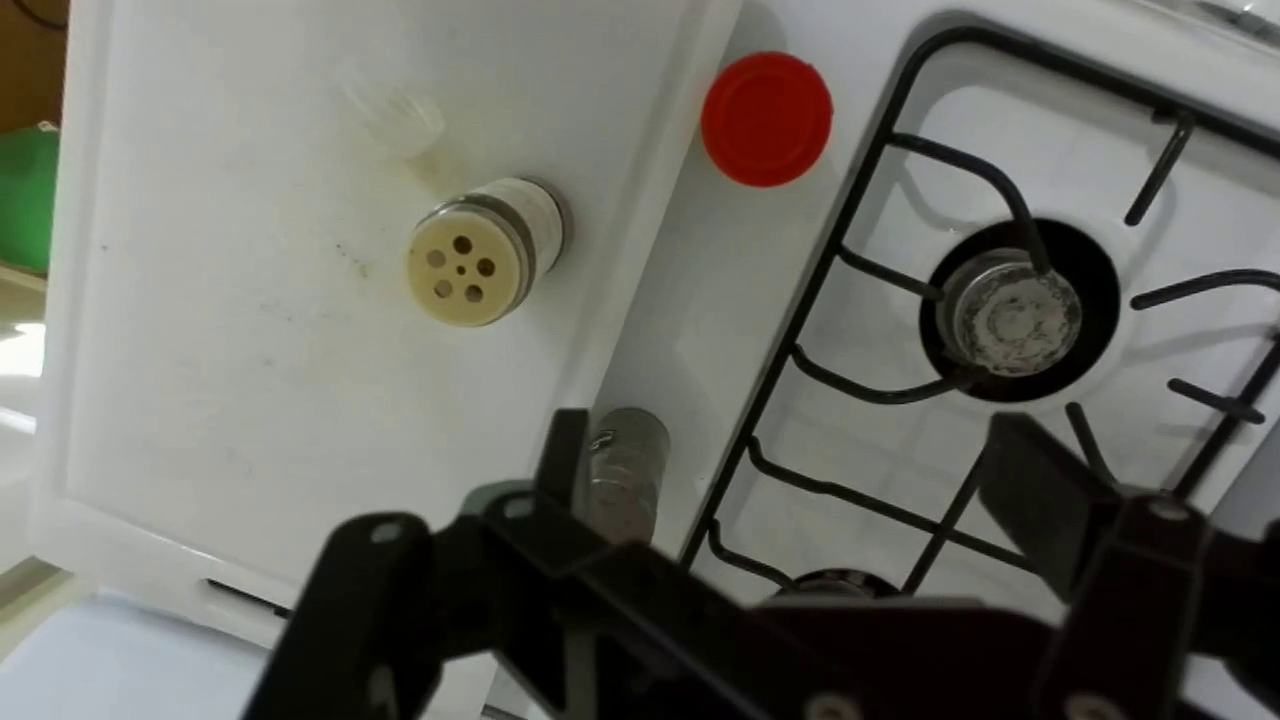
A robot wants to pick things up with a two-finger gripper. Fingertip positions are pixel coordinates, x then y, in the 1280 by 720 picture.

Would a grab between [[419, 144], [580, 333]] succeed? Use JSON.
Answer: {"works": true}

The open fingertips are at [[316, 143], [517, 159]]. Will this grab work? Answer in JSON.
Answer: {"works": false, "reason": "slips"}

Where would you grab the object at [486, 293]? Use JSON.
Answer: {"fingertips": [[449, 167], [533, 329]]}

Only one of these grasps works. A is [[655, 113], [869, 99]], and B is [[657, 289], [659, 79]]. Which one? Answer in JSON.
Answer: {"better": "A", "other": "misses"}

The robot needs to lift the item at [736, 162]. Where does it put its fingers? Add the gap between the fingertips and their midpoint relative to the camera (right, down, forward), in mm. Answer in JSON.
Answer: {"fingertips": [[748, 207], [774, 25]], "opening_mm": 65, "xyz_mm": [43, -92, 278]}

